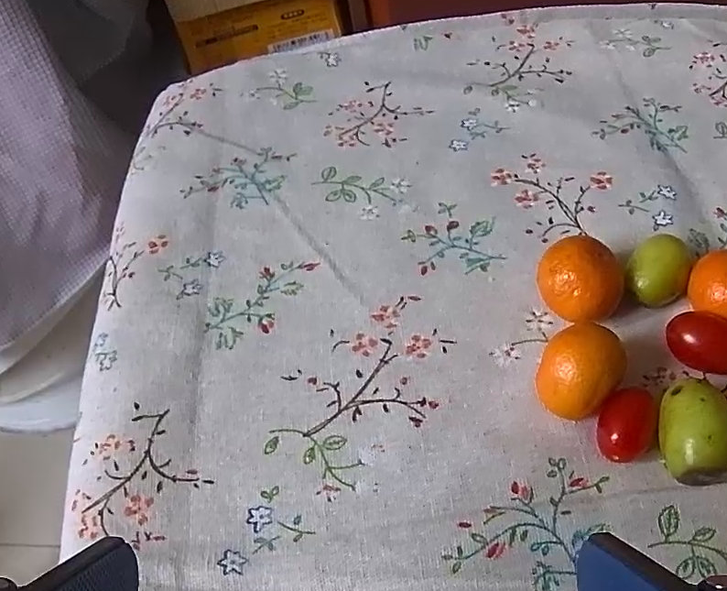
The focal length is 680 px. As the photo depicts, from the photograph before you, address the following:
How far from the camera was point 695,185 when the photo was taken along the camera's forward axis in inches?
11.29

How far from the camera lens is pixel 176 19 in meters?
0.48

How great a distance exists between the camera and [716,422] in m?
0.19

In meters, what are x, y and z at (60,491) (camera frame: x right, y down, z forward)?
(-0.296, 0.185, 0.600)

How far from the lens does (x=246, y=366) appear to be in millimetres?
254

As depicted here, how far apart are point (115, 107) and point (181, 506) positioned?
0.39m

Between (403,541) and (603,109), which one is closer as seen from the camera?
(403,541)

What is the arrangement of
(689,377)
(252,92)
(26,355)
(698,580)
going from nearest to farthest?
(698,580)
(689,377)
(252,92)
(26,355)

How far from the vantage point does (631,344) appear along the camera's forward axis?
0.24 m

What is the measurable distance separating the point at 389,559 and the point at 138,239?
0.19 metres

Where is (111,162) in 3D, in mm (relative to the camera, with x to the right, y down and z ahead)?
(-193, -106, 496)

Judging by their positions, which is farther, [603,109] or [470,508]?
[603,109]

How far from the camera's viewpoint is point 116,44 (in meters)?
0.48

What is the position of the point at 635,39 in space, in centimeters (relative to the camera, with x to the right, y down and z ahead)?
(15.5, -15.1, 35.3)

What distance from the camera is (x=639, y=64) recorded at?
34.2 centimetres

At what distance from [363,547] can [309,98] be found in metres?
0.25

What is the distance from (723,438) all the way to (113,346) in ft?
0.75

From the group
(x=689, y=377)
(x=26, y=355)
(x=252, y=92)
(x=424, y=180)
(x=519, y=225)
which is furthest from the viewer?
(x=26, y=355)

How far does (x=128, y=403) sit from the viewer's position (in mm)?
246

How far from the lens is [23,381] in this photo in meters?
0.59

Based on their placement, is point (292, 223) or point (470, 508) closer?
point (470, 508)

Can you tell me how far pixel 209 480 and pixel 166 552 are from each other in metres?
0.03

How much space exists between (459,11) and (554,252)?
0.681 feet
